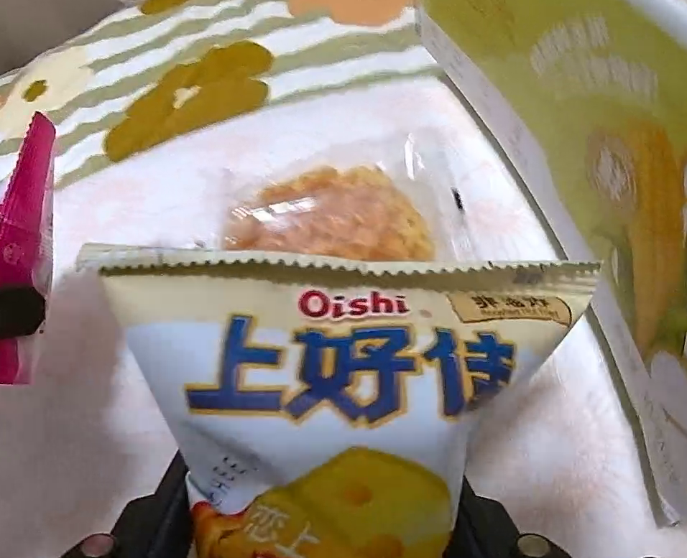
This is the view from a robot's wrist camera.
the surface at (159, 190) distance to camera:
9.4 inches
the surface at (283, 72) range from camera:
24.1 inches
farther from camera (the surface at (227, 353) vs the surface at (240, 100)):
the surface at (240, 100)
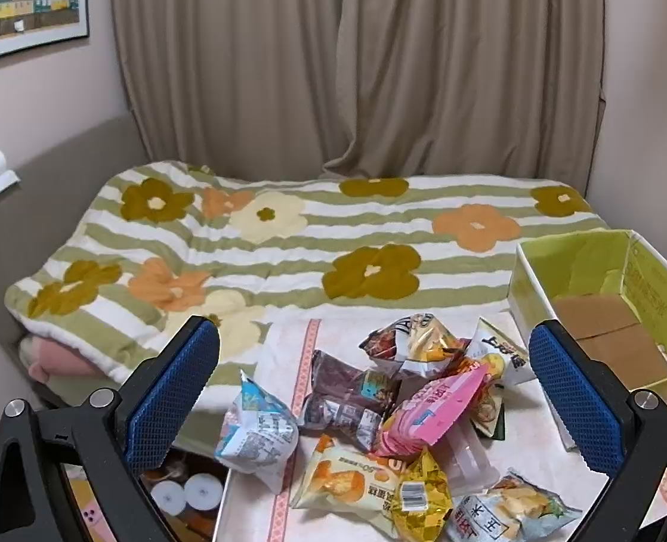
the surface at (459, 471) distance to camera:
13.4 inches
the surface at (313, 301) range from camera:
35.9 inches
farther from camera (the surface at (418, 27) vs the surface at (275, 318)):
the surface at (418, 27)
